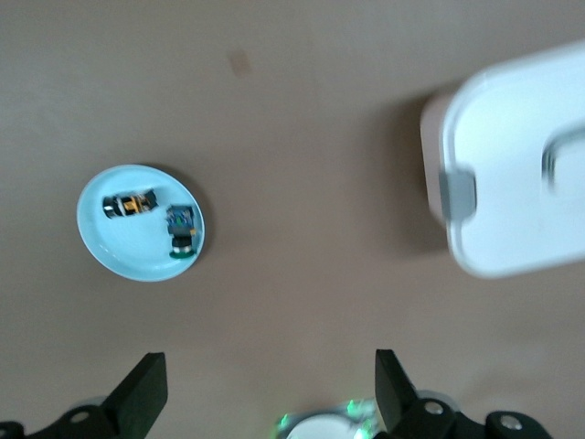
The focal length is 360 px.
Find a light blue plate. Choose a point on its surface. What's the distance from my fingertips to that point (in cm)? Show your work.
Where the fingertips would meet: pixel (273, 357), depth ~ 16.4 cm
Light blue plate: pixel (131, 246), depth ~ 56.0 cm
Forward = object depth - fingertip depth = 56.0 - 16.4 = 39.6 cm
Right of the fingertips ~ -25.0 cm
Down from the fingertips ~ -2.6 cm
Distance = sqrt(forward**2 + right**2 + down**2) = sqrt(39.6**2 + (-25.0)**2 + (-2.6)**2) = 46.9 cm
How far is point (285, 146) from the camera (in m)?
0.516
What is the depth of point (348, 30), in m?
0.466
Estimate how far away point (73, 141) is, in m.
0.500
